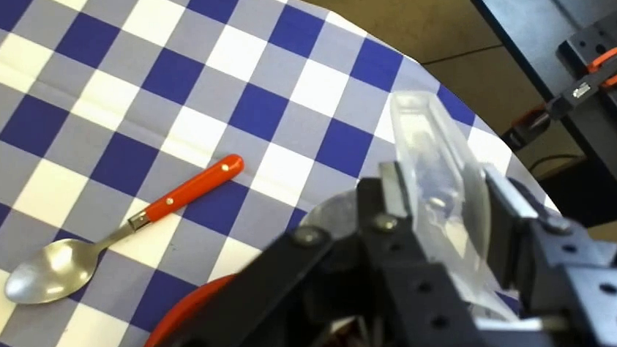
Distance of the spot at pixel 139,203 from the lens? 18.1 in
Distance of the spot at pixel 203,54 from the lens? 19.7 in
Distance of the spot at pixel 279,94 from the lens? 19.5 in
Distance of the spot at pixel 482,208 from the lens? 6.0 in
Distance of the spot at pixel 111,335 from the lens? 17.0 in
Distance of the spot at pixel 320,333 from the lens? 4.9 in
